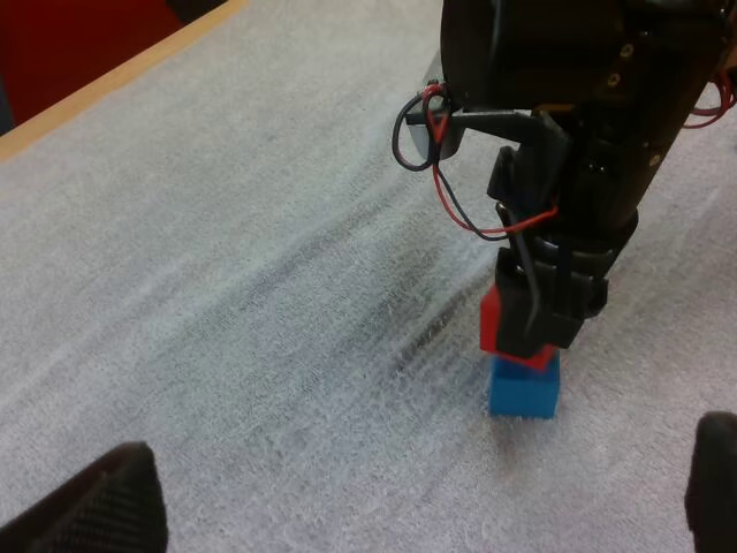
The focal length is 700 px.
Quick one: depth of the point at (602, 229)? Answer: The camera is 32.2 cm from the point at (602, 229).
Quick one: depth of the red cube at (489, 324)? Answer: The camera is 38.7 cm from the red cube at (489, 324).
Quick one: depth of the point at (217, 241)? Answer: The camera is 56.1 cm from the point at (217, 241).
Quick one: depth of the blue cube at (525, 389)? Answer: The camera is 41.5 cm from the blue cube at (525, 389).
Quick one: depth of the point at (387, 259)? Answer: The camera is 53.3 cm from the point at (387, 259).
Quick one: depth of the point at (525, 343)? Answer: The camera is 36.3 cm from the point at (525, 343).
